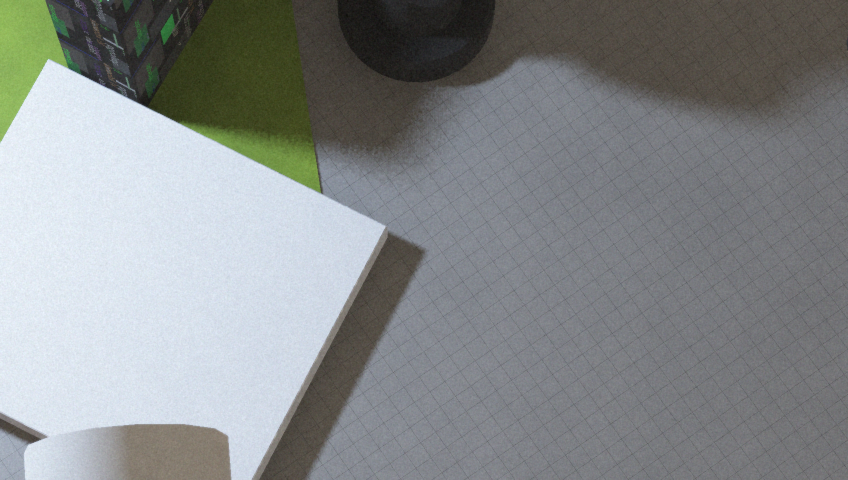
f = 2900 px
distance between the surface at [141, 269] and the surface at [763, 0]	0.46 metres.
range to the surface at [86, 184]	1.91 metres.
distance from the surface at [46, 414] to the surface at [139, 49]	0.24 metres.
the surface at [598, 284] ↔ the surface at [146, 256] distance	0.30 metres.
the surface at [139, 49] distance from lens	1.85 metres.
